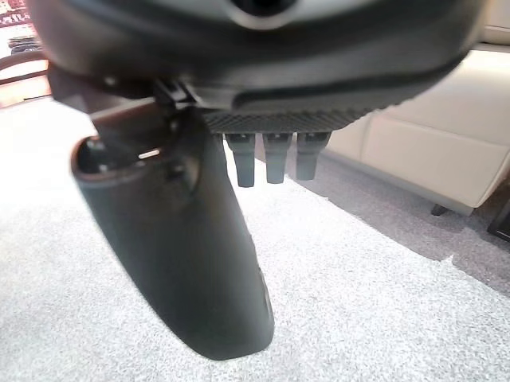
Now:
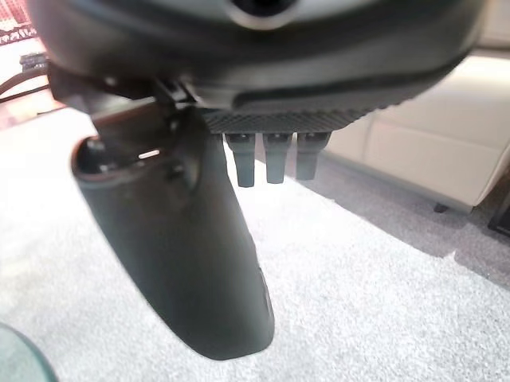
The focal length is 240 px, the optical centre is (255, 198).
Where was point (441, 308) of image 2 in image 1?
[438, 314]
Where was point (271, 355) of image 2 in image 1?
[252, 359]
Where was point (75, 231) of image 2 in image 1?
[48, 218]
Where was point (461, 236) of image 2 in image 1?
[459, 240]
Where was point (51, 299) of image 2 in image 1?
[13, 289]
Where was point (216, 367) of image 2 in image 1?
[189, 371]
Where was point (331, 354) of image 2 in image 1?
[319, 360]
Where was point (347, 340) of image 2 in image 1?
[336, 345]
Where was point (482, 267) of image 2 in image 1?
[481, 273]
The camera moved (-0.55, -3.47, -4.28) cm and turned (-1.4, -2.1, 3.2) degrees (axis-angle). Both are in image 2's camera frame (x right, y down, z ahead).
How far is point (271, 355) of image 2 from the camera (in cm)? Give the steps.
Match in image 1: (252, 359)
Lens distortion: small
With the camera's turn undone = (252, 359) rotated by (1.4, 2.1, -3.2) degrees = (269, 350)
Shift in y = 350 − 355 = -5 px, too small to triangulate
Depth ≈ 45.0 cm
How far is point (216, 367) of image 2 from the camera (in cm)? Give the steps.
Match in image 1: (189, 371)
Lens distortion: small
With the camera's turn undone = (189, 371) rotated by (1.4, 2.1, -3.2) degrees = (209, 364)
Shift in x = 209 − 216 = -7 px, too small to triangulate
Depth ≈ 45.3 cm
